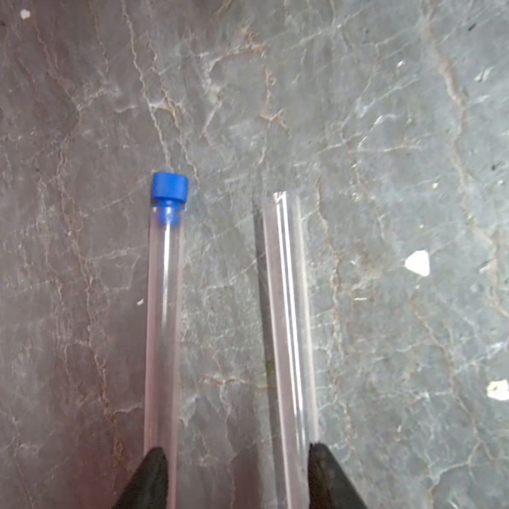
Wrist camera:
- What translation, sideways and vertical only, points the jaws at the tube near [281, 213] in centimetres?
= right by 1.8 / up by 3.7
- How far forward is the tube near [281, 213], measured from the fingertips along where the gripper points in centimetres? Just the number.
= 8.1
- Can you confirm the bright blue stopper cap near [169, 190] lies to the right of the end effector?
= no
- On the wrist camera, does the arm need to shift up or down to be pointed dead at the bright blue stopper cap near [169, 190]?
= up
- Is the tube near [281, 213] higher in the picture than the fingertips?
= yes
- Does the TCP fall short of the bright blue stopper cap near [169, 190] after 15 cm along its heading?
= no
